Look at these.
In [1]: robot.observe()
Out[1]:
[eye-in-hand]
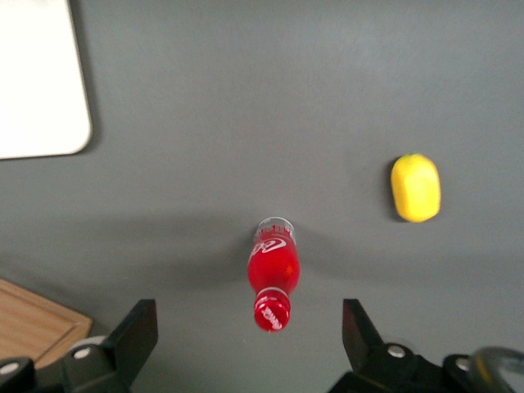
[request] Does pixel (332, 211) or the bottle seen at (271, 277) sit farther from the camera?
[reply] pixel (332, 211)
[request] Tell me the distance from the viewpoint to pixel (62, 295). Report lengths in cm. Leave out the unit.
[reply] 44.4
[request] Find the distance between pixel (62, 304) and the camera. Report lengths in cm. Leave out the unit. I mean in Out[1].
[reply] 44.7
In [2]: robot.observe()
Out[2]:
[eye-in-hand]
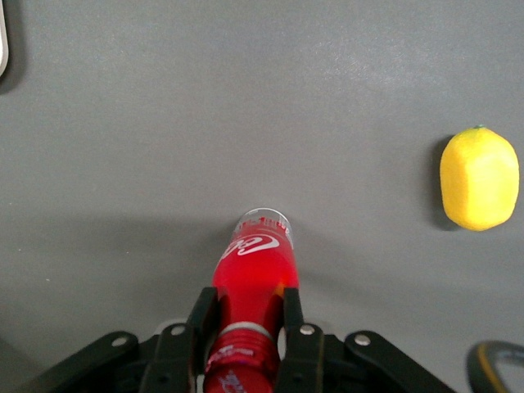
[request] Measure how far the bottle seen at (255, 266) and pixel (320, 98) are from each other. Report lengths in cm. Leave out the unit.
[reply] 17.5
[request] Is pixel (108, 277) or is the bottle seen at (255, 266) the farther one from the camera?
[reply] pixel (108, 277)
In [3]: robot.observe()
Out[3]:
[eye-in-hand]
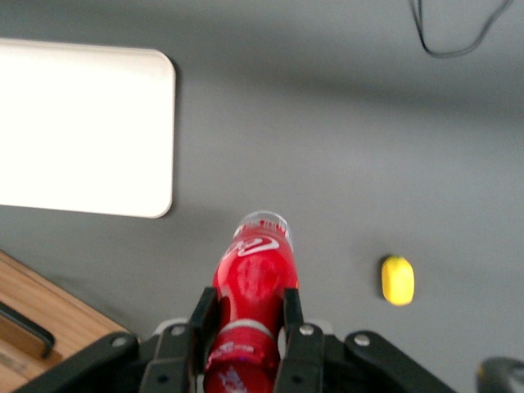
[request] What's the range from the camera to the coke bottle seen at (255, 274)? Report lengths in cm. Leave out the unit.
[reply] 15.0
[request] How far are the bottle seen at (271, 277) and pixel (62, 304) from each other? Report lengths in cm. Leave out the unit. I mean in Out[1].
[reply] 35.9
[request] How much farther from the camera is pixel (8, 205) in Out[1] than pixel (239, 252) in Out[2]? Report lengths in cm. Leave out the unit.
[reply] 24.8
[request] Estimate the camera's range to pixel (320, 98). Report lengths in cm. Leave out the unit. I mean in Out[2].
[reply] 27.4
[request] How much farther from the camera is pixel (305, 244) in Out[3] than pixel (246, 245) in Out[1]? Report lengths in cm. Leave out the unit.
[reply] 12.3
